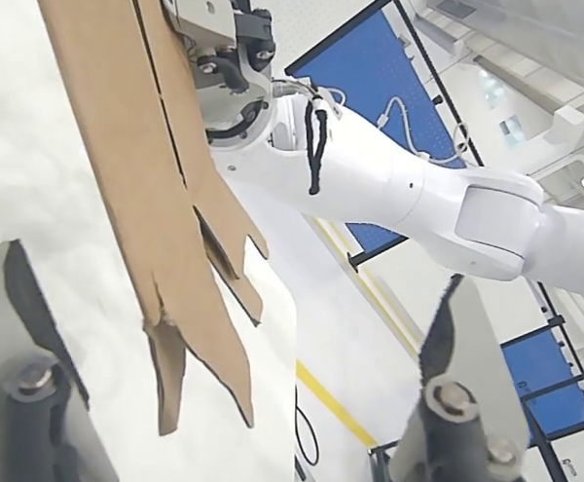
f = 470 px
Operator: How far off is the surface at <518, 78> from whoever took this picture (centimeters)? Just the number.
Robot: 596
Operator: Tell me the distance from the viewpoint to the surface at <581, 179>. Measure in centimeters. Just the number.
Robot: 560
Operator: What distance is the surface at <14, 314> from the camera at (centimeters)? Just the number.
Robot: 9
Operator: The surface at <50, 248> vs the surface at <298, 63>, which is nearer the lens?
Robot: surface at <50, 248>
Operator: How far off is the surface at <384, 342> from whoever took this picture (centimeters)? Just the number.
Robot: 342
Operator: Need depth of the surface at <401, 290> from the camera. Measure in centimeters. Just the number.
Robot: 383
